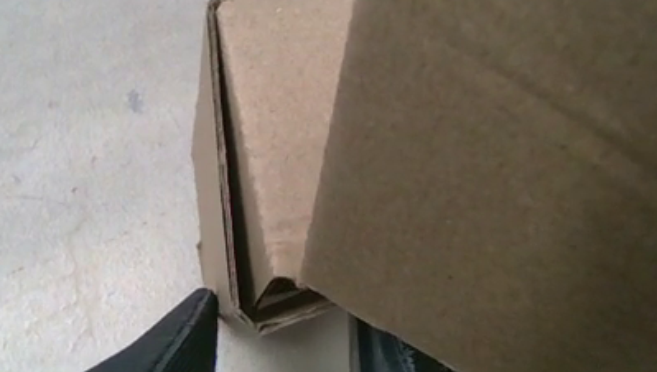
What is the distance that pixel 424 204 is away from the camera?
0.246ft

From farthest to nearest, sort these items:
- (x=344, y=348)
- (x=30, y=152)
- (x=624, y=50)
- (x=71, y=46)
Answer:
(x=71, y=46)
(x=30, y=152)
(x=344, y=348)
(x=624, y=50)

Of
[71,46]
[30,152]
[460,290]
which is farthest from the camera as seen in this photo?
[71,46]

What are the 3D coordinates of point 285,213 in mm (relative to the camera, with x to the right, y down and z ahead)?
(-6, 4, 105)

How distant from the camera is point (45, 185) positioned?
0.226m

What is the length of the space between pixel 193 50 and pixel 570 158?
0.212m

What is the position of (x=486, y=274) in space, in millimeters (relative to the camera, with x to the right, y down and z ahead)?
(17, 9, 76)

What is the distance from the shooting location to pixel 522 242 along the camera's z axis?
72mm

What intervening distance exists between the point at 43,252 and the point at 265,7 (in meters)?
0.131

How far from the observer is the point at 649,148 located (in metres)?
0.061

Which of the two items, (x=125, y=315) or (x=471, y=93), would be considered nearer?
(x=471, y=93)

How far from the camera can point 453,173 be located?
71 mm

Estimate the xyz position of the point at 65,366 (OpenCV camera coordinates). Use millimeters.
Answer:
(-71, 49, 192)

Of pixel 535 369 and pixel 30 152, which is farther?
pixel 30 152

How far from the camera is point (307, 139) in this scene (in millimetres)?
109

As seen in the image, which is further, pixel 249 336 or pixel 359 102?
pixel 249 336

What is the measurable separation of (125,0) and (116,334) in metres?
0.139

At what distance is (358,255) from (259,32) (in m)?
0.048

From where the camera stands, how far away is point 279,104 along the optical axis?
0.364ft

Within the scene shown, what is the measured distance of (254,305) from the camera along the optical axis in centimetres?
11.7

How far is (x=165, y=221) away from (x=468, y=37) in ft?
0.554

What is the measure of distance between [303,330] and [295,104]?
0.329 ft

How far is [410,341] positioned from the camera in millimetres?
88
